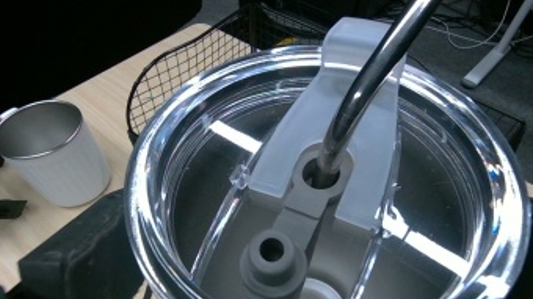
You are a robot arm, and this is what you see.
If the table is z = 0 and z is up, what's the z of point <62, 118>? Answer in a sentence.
Its height is 82 mm.
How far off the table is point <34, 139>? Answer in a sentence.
Its height is 68 mm.
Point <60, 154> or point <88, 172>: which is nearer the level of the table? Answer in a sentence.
It's point <88, 172>.
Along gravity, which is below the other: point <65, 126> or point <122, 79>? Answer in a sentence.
It's point <122, 79>.
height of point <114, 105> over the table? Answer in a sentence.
It's 0 mm up.
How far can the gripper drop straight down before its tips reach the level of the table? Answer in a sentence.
The drop is 270 mm.
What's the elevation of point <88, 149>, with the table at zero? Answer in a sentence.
Its height is 72 mm.
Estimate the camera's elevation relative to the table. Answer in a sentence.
It's 363 mm up.
